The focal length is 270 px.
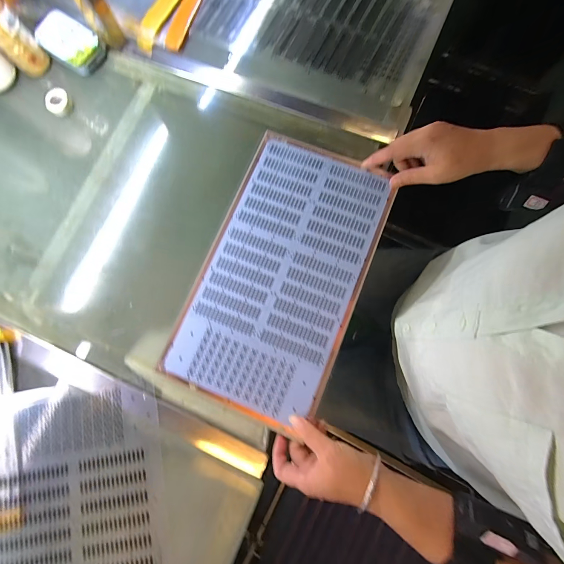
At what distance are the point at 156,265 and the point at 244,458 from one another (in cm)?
29.6

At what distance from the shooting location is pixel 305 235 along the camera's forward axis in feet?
1.302

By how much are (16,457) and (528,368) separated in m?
0.559

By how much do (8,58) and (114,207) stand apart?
300 mm

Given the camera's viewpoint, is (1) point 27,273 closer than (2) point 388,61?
Yes

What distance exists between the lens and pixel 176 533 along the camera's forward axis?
0.332 m

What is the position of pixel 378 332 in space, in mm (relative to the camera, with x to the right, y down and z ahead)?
(184, 97, 515)

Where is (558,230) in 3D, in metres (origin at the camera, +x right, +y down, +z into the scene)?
(0.214, -0.040, 0.211)

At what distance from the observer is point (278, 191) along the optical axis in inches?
16.18

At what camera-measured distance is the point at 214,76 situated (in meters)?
0.452

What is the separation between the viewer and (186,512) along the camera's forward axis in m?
0.338

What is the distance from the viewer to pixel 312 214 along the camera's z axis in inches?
15.84

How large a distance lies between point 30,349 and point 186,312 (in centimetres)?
22.0

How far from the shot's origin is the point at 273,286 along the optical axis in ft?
1.264

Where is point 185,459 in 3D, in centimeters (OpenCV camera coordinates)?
(-12.4, 22.9, 35.0)

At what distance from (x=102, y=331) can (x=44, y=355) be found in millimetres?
81

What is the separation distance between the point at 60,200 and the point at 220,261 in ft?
0.923

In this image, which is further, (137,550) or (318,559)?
(318,559)

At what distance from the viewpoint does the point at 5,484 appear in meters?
0.341

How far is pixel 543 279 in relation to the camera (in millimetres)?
204

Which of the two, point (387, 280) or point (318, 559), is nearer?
point (387, 280)

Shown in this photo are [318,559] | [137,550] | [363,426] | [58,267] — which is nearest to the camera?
[137,550]

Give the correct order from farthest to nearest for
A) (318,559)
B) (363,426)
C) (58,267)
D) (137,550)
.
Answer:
(318,559) > (363,426) > (58,267) > (137,550)
